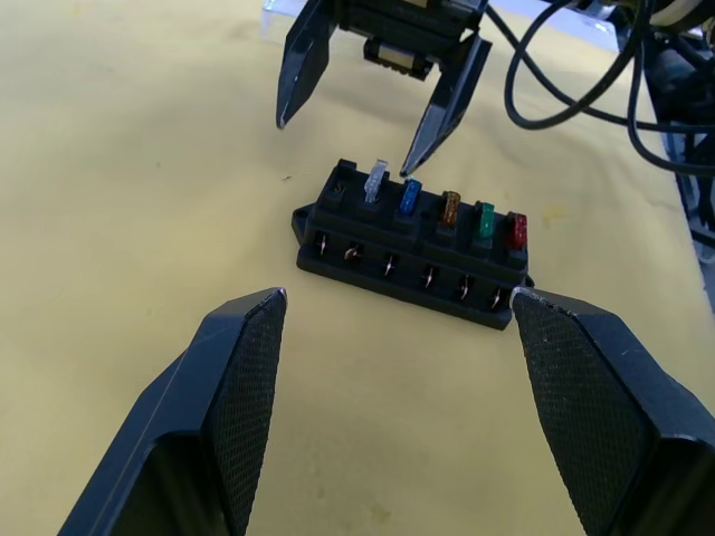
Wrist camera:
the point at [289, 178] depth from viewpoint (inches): 9.2
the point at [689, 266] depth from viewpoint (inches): 10.1
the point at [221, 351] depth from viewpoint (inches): 2.7
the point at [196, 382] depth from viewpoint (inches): 2.5
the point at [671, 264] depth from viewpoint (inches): 10.1
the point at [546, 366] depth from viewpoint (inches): 3.4
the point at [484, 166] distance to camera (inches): 10.6
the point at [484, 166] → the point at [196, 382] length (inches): 9.6
